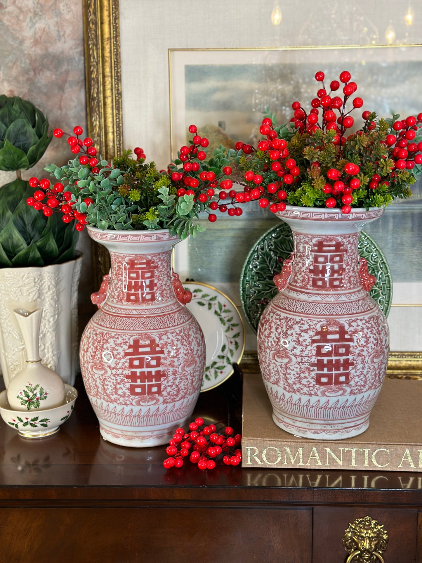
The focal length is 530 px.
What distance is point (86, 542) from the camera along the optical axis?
746mm

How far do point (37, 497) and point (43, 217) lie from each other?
452mm

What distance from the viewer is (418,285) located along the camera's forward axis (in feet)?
3.34

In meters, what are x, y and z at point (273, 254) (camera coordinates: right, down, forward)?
(0.12, -0.05, 0.98)

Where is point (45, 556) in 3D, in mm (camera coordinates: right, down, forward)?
(-235, 390, 750)

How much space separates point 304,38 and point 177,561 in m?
0.88

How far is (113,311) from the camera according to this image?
0.80m

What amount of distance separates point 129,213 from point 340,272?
32 centimetres

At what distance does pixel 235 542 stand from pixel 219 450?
4.9 inches

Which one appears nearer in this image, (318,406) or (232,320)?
(318,406)

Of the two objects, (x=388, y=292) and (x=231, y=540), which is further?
(x=388, y=292)

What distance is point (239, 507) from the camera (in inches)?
28.8

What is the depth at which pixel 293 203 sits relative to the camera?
2.40 feet

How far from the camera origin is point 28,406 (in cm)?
83

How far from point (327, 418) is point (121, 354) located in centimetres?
31

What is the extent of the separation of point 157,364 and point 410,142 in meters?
0.55

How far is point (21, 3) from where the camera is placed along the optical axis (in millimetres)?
984

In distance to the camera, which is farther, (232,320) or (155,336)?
(232,320)

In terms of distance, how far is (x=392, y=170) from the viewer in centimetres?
71

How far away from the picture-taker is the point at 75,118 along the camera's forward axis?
1.02m

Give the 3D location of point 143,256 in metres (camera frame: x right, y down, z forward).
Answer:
(-0.10, -0.04, 0.78)
